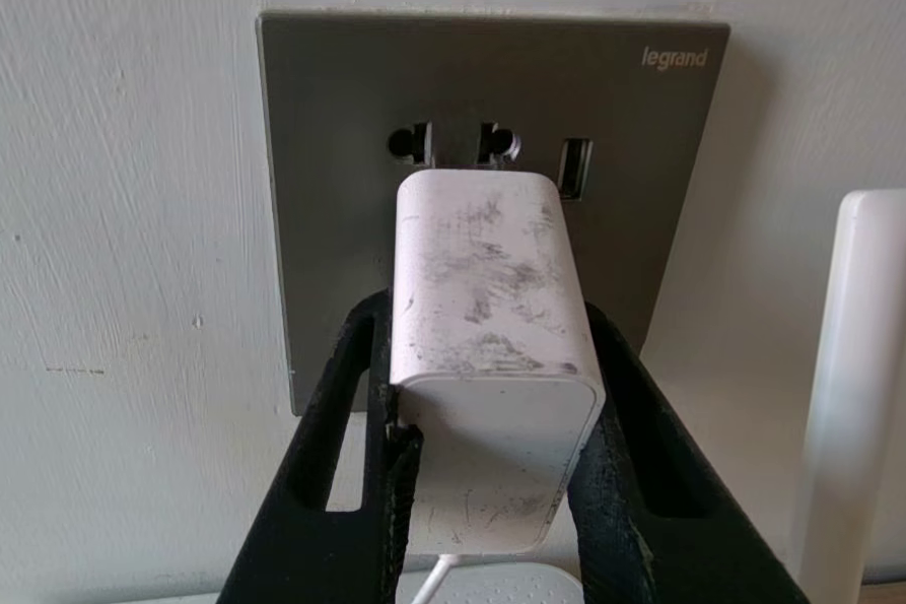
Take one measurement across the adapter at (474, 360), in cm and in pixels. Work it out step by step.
Physical span: about 3.0 cm
Opposite edges: (389, 375), (593, 341)
Span in the image = sqrt((593 - 389)^2 + (375 - 341)^2) = 207 px
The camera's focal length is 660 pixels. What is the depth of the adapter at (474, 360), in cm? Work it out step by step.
Depth = focal length * physical span / span in the image = 660 * 3.0 / 207 = 9.6 cm
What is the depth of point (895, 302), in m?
0.111
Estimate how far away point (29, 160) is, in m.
0.132
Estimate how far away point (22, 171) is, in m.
0.133
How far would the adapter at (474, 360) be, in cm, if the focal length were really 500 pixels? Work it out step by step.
Depth = focal length * physical span / span in the image = 500 * 3.0 / 207 = 7.2 cm
